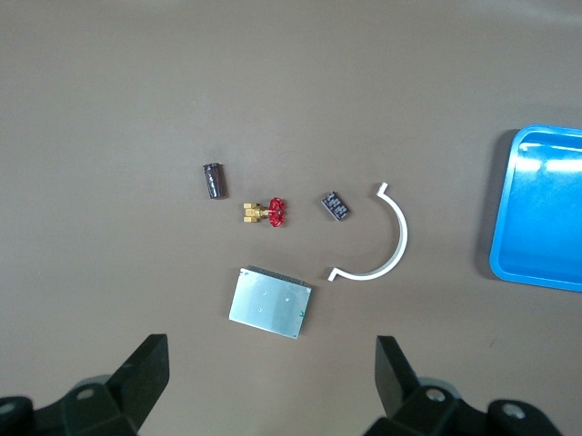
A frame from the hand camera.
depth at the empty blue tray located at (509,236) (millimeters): 615
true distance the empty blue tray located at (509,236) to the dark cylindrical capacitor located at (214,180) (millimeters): 531
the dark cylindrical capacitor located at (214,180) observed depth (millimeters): 629
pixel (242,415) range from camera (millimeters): 689
